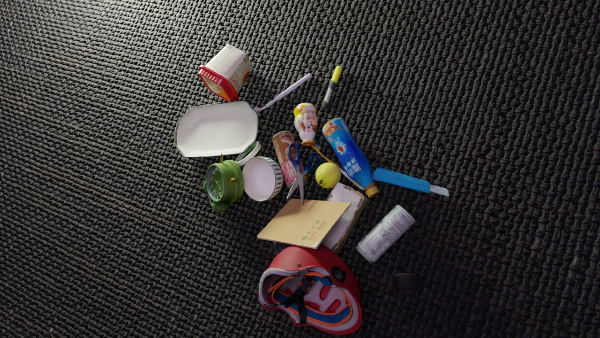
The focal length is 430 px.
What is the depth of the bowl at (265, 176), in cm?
112.7
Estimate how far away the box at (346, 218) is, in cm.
105.9
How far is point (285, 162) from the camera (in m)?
1.102
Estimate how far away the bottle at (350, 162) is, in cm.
107.3
